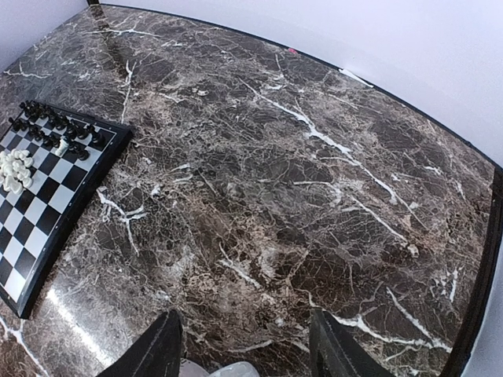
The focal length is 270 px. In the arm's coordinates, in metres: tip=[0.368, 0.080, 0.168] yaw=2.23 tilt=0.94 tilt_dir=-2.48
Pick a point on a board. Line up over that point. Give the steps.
Board: pixel (39, 216)
Going straight down, the gripper lands at: (248, 324)
Offset right in the image ≈ -0.263 m
Offset up in the image ≈ 0.103 m
Image right, in the arm's axes = (cos(yaw), sin(yaw)) = (cos(2.23), sin(2.23)) = (-0.612, 0.790)
Image up, in the arm's axes = (-sin(yaw), cos(yaw)) = (-0.790, -0.612)
Move = offset right × image right + offset up × image up = -0.263 × (-0.612, 0.790) + 0.103 × (-0.790, -0.612) = (0.080, -0.271) m
New position = tip + move = (0.368, 0.080) + (0.080, -0.271) = (0.448, -0.191) m
Distance to move = √(0.080² + (-0.271)²) = 0.283 m
Lined up before moving (within 0.02 m)? 0.283 ≥ 0.02, so no
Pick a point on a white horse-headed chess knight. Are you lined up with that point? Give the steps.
White horse-headed chess knight: pixel (14, 162)
Going straight down, the gripper lands at: (248, 324)
Offset right in the image ≈ -0.331 m
Offset up in the image ≈ 0.172 m
Image right, in the arm's axes = (cos(yaw), sin(yaw)) = (cos(2.23), sin(2.23)) = (-0.612, 0.790)
Image up, in the arm's axes = (-sin(yaw), cos(yaw)) = (-0.790, -0.612)
Move = offset right × image right + offset up × image up = -0.331 × (-0.612, 0.790) + 0.172 × (-0.790, -0.612) = (0.067, -0.367) m
New position = tip + move = (0.368, 0.080) + (0.067, -0.367) = (0.435, -0.287) m
Distance to move = √(0.067² + (-0.367)²) = 0.373 m
Lined up (within 0.02 m)? 0.373 ≥ 0.02, so no
